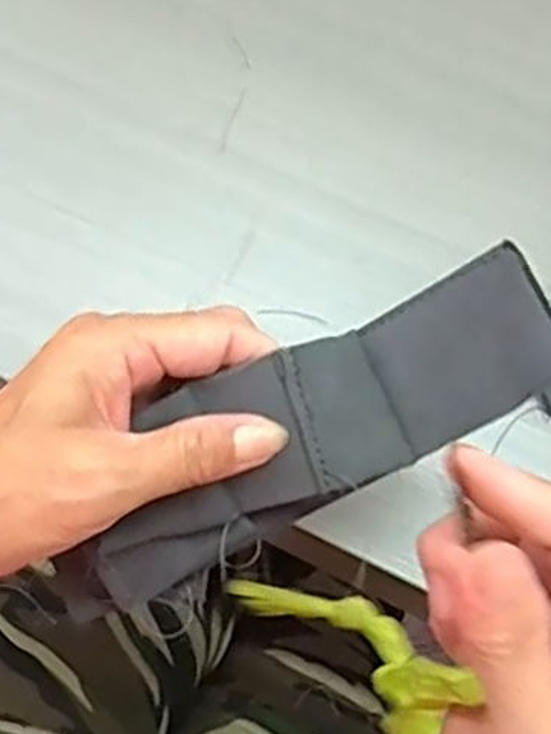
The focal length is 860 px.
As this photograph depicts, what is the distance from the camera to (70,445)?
0.24 metres

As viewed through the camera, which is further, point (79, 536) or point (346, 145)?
point (346, 145)

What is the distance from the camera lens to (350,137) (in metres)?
0.41

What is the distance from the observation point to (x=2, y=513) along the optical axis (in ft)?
0.76

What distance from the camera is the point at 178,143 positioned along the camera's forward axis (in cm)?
39.9

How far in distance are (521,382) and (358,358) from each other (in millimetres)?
49

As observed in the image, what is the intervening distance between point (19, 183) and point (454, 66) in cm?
21.0

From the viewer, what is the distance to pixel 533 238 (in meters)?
0.40

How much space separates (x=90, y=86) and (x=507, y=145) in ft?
0.64

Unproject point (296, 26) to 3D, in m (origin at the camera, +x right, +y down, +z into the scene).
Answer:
(0.009, -0.159, 0.422)

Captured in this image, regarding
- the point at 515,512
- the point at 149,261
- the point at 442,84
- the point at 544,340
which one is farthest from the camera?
the point at 442,84

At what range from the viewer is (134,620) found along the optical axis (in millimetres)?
451

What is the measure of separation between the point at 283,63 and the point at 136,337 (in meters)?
0.21

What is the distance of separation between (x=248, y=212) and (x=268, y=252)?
0.02 m

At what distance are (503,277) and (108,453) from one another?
125 millimetres

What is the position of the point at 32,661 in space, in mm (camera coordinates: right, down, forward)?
(-119, 144, 405)

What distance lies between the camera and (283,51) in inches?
16.47

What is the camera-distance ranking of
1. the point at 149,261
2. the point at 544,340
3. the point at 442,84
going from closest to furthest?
the point at 544,340
the point at 149,261
the point at 442,84

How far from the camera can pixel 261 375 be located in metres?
0.27

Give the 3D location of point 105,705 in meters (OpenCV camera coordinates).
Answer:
(-0.083, 0.166, 0.405)

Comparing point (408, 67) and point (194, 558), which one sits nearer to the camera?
point (194, 558)

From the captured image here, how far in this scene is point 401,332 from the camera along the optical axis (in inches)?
10.67
